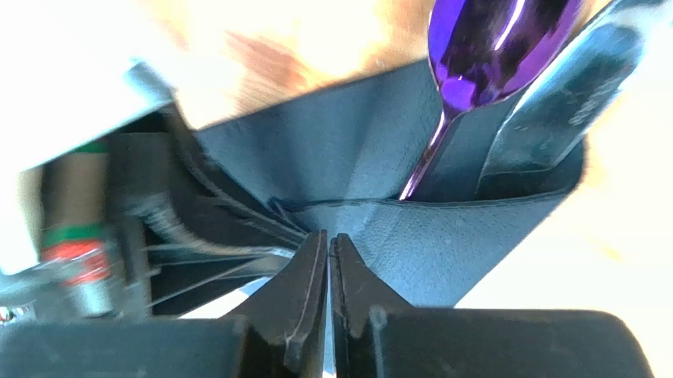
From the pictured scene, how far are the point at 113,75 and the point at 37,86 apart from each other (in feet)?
0.037

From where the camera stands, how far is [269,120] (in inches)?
7.62

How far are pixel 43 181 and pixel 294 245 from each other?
0.105 m

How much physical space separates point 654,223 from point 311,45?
0.446 ft

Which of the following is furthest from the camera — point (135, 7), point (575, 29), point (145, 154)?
point (575, 29)

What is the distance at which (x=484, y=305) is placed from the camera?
186 millimetres

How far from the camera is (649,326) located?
158mm

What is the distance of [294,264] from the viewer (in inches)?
4.37

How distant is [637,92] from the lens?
0.129 metres

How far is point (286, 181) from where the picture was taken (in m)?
0.204

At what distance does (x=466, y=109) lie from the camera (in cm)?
14.8

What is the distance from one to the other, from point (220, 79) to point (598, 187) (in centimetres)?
15.9

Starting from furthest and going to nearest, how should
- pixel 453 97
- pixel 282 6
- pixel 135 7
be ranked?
pixel 282 6, pixel 453 97, pixel 135 7

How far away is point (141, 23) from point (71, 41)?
0.010 m

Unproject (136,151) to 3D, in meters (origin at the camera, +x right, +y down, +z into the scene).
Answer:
(-0.050, -0.009, 0.105)

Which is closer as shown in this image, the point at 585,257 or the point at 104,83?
the point at 104,83

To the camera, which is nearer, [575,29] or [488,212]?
[575,29]

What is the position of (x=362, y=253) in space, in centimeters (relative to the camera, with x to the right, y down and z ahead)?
(1.2, 3.0, 20.0)

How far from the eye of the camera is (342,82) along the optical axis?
170 mm

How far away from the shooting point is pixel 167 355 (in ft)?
0.104

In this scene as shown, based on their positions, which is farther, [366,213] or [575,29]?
[366,213]

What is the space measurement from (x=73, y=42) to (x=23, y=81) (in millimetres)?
10

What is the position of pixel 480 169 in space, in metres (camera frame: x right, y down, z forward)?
(0.052, -0.007, 0.157)
